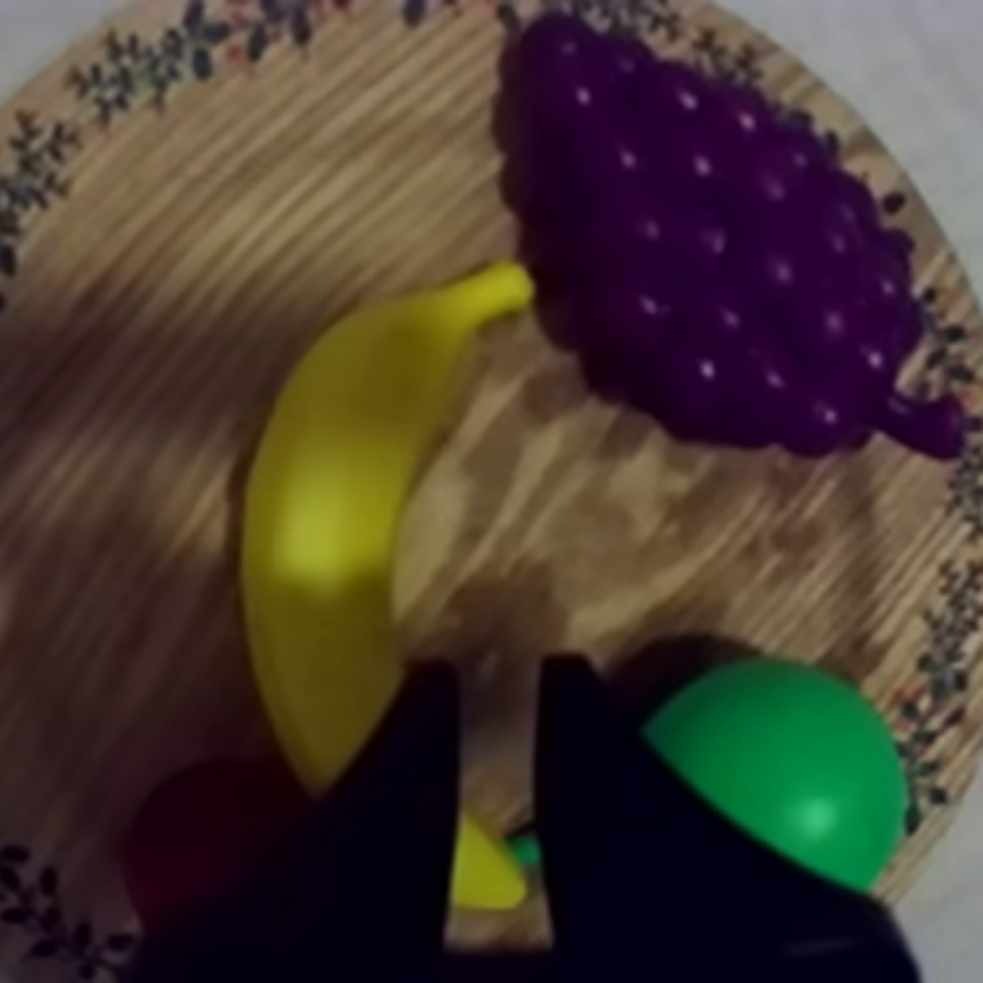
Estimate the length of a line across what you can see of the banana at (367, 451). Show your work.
Actual size ~ 10.4 cm
Edges: (273, 725), (421, 297)
Size in pixels = sqrt((421 - 273)**2 + (725 - 297)**2) = 453 px
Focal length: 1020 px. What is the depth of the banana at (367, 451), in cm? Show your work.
Depth = focal length * actual size / size in pixels = 1020 * 10.4 / 453 = 23.4 cm
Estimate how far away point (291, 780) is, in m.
0.235
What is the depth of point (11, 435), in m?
0.229
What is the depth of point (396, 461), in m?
0.226
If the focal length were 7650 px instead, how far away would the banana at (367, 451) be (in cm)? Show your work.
Depth = focal length * actual size / size in pixels = 7650 * 10.4 / 453 = 175.6 cm
